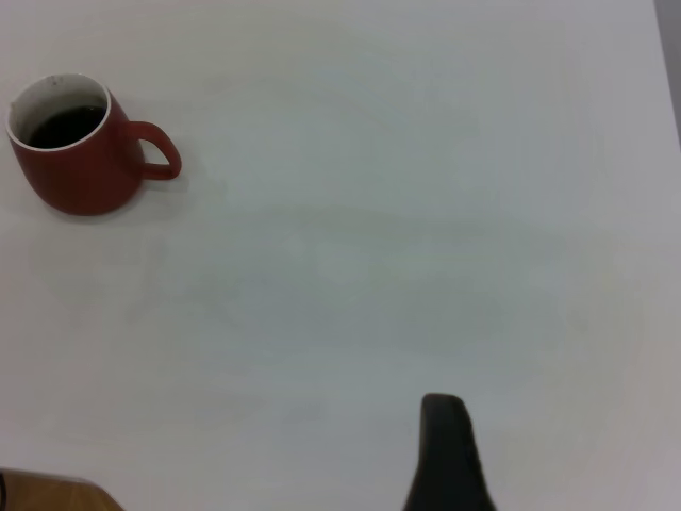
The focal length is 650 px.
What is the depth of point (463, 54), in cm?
66.1
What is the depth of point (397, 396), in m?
0.49
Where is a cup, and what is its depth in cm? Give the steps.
Pixel: (80, 165)
Edge pixels: (24, 173), (127, 118)
Size in the image = √((127 - 24)² + (173 - 118)²) = 117 px
Physical size ≈ 9.1 cm
Depth = focal length × physical size / size in the image = 650 × 9.1 / 117 = 50.6 cm
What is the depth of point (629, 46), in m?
0.67
